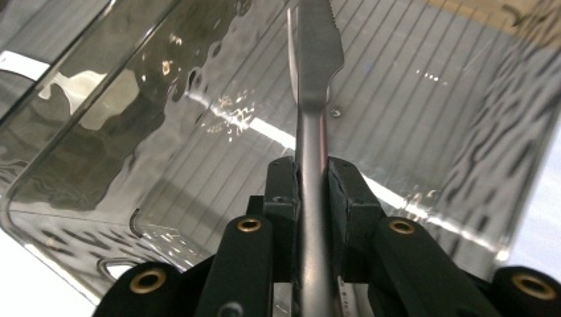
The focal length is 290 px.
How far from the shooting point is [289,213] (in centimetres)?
7.4

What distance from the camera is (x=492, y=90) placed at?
167 millimetres

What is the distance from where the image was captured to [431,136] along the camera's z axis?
0.17 meters

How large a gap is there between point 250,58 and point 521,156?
15.9 centimetres

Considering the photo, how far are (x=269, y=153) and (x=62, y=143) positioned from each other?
0.337ft

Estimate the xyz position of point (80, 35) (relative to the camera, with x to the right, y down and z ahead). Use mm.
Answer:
(-84, -53, 121)

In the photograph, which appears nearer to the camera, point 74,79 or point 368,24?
point 74,79

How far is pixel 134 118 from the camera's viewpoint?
137mm

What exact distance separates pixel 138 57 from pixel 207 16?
1.78 inches

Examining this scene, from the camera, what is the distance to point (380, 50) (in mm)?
192

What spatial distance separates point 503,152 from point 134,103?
0.526 feet

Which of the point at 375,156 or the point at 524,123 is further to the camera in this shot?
the point at 375,156

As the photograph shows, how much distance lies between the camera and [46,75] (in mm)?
115

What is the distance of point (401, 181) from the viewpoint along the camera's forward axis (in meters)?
0.17

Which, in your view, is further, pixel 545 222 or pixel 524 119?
pixel 545 222

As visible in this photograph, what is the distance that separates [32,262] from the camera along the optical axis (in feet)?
0.56

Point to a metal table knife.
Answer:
(316, 53)

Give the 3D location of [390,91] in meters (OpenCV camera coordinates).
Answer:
(0.071, -0.043, 0.183)
